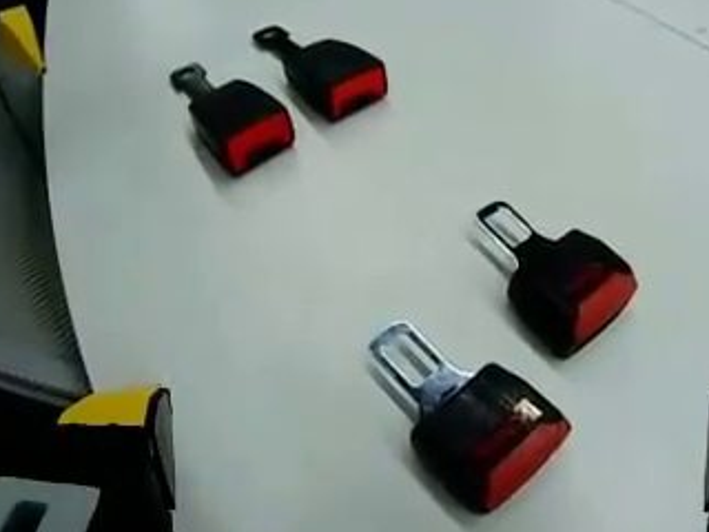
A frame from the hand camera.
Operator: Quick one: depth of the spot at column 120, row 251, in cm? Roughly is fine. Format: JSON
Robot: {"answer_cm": 26}
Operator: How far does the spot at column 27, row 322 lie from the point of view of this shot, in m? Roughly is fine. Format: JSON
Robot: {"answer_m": 0.23}
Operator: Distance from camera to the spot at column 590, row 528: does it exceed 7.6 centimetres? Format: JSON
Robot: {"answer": true}
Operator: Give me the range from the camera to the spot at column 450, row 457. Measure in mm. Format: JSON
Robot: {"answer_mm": 162}
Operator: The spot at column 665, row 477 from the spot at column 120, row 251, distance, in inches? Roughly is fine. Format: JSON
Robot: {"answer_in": 12}
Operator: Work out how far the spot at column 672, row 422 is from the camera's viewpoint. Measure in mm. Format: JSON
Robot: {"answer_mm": 174}
